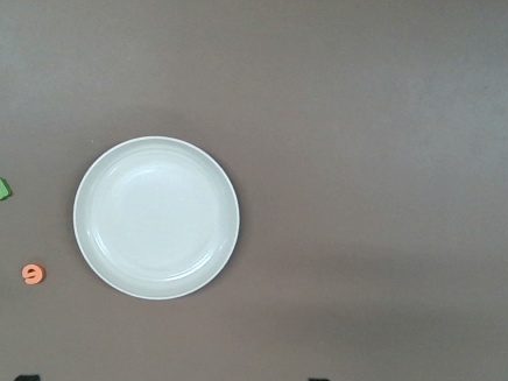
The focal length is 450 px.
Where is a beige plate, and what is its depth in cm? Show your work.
Position in the image: (156, 217)
Edge pixels: (72, 218), (239, 218)
Span in the image = 239 − 72 = 167 px
Real span ≈ 20.0 cm
Depth = focal length × real span / span in the image = 450 × 20.0 / 167 = 53.9 cm
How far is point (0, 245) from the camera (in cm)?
57.2
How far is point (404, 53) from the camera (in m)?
0.533
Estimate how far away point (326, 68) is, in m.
0.536
